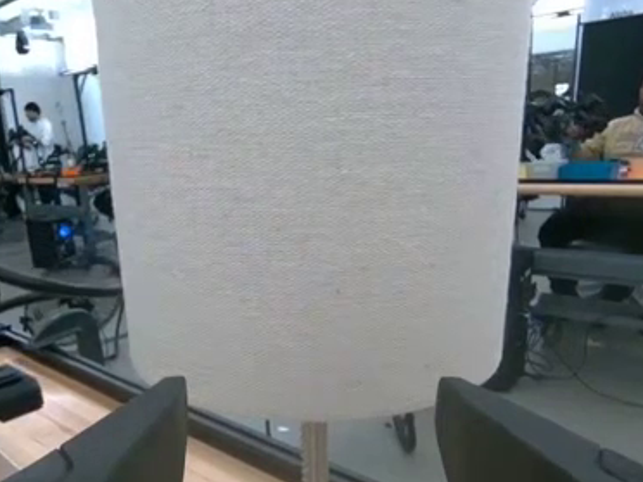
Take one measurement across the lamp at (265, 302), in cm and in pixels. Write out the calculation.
Real span ≈ 13.4 cm
Edge pixels: (127, 302), (503, 302)
Span in pixels = 503 − 127 = 376 px
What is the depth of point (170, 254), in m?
0.193
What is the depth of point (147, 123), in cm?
18.2
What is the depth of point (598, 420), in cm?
187.3
